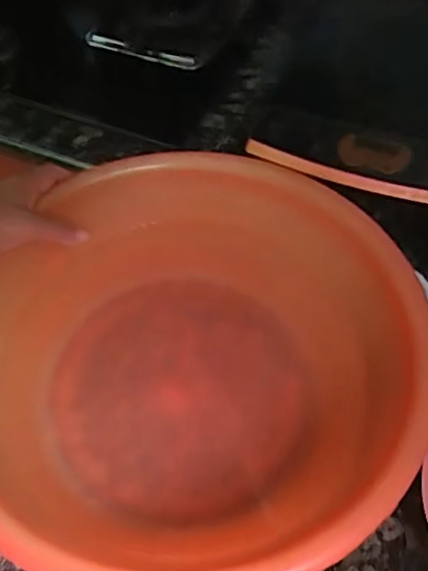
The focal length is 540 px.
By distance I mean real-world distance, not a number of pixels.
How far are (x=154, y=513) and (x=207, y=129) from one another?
0.519m

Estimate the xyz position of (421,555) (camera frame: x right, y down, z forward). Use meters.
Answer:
(0.171, 0.224, 0.435)

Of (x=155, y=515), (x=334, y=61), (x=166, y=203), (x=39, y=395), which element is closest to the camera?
(x=155, y=515)

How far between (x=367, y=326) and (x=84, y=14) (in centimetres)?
77.0

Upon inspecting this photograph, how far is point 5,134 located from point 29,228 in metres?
0.339

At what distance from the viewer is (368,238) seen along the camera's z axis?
47.4 cm

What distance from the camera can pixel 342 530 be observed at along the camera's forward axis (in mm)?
325

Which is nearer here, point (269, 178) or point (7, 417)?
point (7, 417)

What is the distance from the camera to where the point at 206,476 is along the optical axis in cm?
44.6

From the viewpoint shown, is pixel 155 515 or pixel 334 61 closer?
pixel 155 515

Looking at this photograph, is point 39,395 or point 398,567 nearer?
point 398,567

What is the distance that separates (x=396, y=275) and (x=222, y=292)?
0.176 metres

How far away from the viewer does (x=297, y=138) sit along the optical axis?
68.4cm

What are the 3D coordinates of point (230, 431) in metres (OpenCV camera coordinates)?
(0.014, 0.129, 0.467)

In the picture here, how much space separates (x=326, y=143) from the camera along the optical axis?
0.657 meters

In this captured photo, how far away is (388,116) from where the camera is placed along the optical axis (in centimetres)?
74.0

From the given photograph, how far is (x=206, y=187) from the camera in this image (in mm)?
538

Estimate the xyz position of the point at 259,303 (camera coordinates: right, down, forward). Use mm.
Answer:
(44, 20, 551)

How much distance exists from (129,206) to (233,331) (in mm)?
159

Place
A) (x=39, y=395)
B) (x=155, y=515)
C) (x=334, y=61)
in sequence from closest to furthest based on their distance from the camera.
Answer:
(x=155, y=515), (x=39, y=395), (x=334, y=61)

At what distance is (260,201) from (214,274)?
91 mm

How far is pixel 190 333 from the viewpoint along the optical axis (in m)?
0.523

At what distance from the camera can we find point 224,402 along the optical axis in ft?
1.573
